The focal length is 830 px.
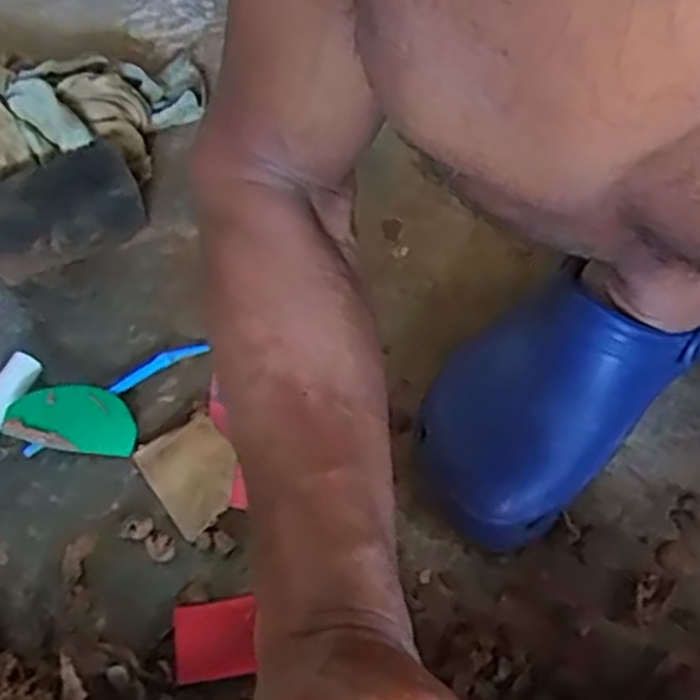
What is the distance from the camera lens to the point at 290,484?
1.056ft

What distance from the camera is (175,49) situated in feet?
2.570

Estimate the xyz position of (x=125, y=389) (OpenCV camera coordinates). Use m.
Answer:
(-0.151, 0.027, 0.556)

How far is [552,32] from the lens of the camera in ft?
0.463

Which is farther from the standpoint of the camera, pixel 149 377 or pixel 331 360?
pixel 149 377

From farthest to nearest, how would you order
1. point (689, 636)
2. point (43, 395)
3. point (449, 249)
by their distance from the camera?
point (449, 249) → point (43, 395) → point (689, 636)

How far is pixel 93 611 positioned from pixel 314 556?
227 mm

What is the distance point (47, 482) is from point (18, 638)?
0.313ft

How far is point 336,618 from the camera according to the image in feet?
0.945

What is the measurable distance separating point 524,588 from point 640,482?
0.102 meters

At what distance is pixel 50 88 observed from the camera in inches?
26.33

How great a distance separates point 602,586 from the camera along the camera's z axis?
46.7cm

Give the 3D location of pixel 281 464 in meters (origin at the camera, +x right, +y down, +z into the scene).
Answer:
(-0.027, 0.045, 0.327)

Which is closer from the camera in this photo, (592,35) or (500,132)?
(592,35)

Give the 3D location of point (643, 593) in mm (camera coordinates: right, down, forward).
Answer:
(162, 134, 461)

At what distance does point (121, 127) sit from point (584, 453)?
0.446 meters

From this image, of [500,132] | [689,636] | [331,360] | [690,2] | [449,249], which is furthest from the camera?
[449,249]

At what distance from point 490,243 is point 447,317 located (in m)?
0.077

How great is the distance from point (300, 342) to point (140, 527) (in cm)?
21.0

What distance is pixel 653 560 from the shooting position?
47.6 cm

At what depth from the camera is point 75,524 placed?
505 millimetres

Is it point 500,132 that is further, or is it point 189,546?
point 189,546

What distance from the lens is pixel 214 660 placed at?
1.478ft
